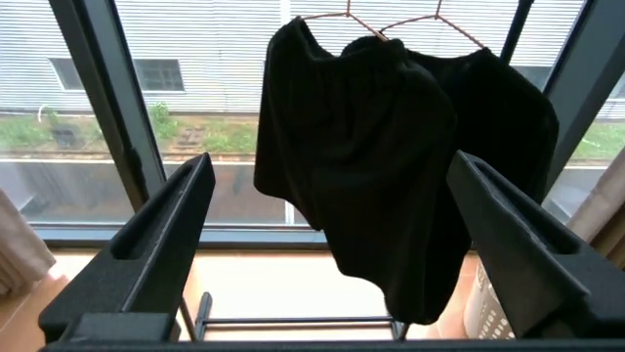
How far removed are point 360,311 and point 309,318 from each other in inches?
8.53

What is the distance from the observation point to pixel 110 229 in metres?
1.570

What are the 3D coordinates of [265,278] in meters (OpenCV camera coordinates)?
(-0.199, 0.461, 1.417)

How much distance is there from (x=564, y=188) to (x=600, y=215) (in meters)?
0.162

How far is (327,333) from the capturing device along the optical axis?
1215 mm

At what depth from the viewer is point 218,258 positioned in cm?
149.2

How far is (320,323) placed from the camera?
4.090 feet

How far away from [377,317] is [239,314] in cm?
55.5

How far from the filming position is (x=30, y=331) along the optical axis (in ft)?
3.952

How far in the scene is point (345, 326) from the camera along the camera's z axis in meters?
1.243

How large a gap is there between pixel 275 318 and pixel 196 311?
325mm

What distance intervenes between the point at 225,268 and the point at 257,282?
0.171m

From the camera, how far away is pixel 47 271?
1.398m

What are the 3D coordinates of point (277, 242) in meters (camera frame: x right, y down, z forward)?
(-0.151, 0.317, 1.510)

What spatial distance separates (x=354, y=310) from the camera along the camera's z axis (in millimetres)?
1299

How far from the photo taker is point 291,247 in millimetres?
1527

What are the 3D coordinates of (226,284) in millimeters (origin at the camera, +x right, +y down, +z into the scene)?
(-367, 478, 1387)
